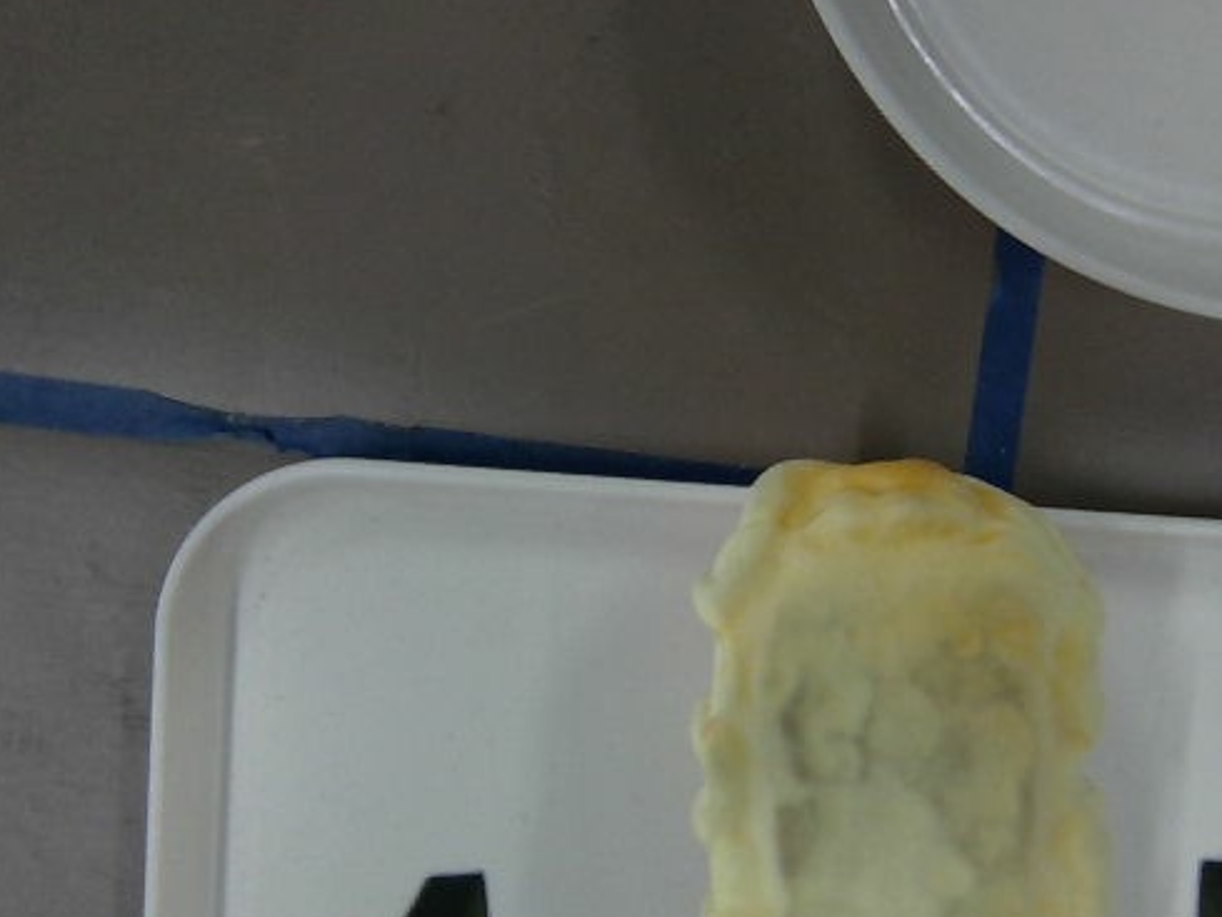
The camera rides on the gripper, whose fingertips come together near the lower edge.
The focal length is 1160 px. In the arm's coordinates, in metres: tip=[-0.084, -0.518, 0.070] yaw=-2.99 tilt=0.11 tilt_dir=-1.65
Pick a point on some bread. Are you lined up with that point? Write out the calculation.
Bread: at (908, 725)
Spot straight below the gripper: (819, 831)
Offset right in the picture ≈ 0.015 m
Offset up in the picture ≈ 0.017 m
Picture right, in the arm's axes = (cos(yaw), sin(yaw)) = (cos(-2.99), sin(-2.99)) = (-0.989, -0.151)
Picture up, in the arm's axes = (-sin(yaw), cos(yaw)) = (0.151, -0.989)
Move = offset right × picture right + offset up × picture up = 0.015 × (-0.989, -0.151) + 0.017 × (0.151, -0.989) = (-0.012, -0.019) m
New position = tip + move = (-0.084, -0.518) + (-0.012, -0.019) = (-0.096, -0.537) m
Distance to move = √((-0.012)² + (-0.019)²) = 0.022 m
Lined up (within 0.02 m)? 0.022 ≥ 0.02, so no
